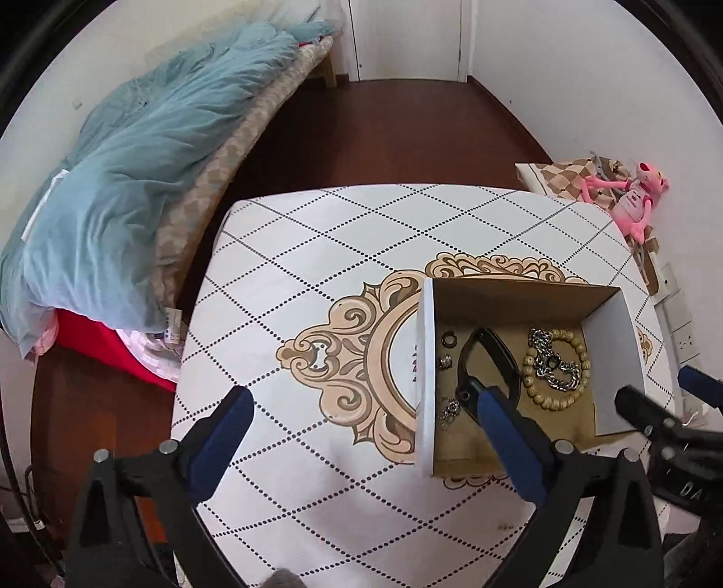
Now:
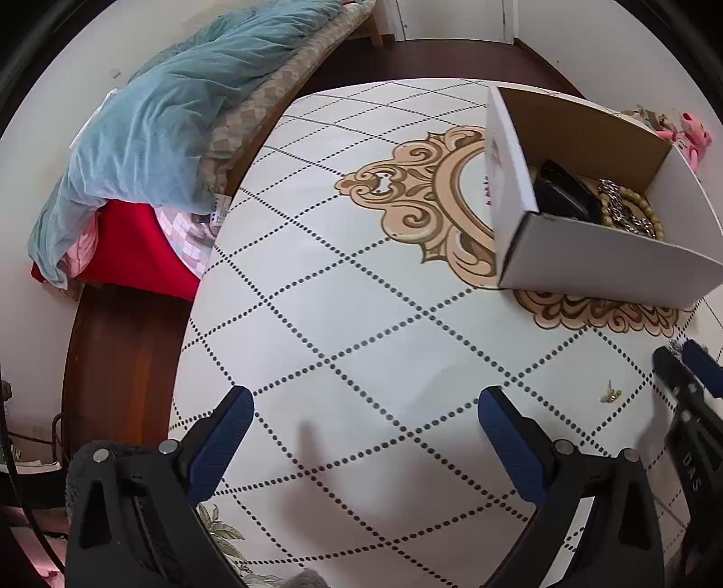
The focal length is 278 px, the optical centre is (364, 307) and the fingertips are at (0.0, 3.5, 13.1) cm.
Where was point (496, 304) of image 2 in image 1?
[412, 475]
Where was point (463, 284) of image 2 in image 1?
[386, 461]
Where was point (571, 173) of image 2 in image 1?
[499, 342]
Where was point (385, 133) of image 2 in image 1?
[322, 283]
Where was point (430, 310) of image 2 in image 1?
[361, 482]
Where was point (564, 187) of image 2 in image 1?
[491, 353]
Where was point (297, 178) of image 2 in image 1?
[241, 337]
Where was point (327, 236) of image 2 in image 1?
[274, 412]
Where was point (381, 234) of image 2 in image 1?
[319, 415]
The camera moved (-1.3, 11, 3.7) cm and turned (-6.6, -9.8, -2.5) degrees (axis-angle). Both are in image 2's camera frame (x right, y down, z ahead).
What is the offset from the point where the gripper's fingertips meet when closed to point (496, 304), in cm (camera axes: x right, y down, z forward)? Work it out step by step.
Match in image 1: (412, 475)
Lens distortion: too large to triangulate
Estimated depth ~ 14.8 cm
Right of the camera ~ 7.7 cm
Down from the camera ~ -0.2 cm
Offset = (right, down, depth) - fingertips = (7.7, -0.2, 14.8) - (0.0, 3.5, 13.1) = (7.7, -3.7, 1.7) cm
Between the fingers? no
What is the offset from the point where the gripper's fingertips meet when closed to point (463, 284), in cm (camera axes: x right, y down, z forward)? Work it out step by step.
Match in image 1: (386, 461)
Lens distortion: too large to triangulate
Estimated depth ~ 15.7 cm
Right of the camera ~ 5.9 cm
Down from the camera ~ -1.4 cm
Offset = (right, down, depth) - fingertips = (5.9, -1.4, 15.7) - (0.0, 3.5, 13.1) = (5.9, -4.9, 2.6) cm
Between the fingers? no
